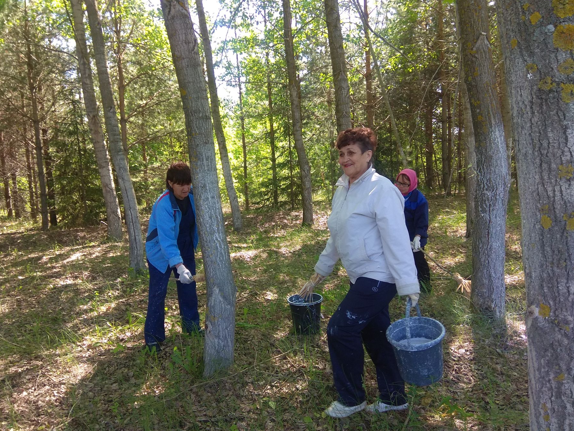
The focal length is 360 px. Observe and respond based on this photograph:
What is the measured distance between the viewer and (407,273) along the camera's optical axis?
2.34m

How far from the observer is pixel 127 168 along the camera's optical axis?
22.0 feet

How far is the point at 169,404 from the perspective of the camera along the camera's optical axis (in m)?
2.97

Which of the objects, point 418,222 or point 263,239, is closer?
point 418,222

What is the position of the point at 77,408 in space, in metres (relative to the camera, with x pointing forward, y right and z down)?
(3.03, -1.77, 1.63)

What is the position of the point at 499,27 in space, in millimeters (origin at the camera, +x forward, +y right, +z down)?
(1584, 916, -809)

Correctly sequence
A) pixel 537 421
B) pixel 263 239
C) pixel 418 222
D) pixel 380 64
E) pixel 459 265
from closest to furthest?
pixel 537 421 < pixel 418 222 < pixel 459 265 < pixel 263 239 < pixel 380 64

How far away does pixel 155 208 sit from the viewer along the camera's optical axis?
3554 mm

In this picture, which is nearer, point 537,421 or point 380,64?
point 537,421

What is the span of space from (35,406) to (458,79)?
4672 millimetres

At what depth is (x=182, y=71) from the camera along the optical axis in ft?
9.83

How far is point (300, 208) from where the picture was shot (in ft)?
48.4

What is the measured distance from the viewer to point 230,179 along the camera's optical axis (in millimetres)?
11042

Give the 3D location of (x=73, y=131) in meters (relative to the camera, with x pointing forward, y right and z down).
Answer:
(12.25, -7.26, -2.84)

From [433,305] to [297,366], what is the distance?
6.78ft

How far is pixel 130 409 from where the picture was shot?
9.73 feet

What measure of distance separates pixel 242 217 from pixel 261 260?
7738 millimetres

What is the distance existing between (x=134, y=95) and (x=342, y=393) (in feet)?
42.6

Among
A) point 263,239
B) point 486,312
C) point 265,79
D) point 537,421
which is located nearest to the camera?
point 537,421

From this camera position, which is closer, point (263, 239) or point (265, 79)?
point (263, 239)

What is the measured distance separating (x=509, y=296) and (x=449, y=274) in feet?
3.12

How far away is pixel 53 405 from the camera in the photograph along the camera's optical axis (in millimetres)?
3082

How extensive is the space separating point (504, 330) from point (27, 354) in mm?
5140
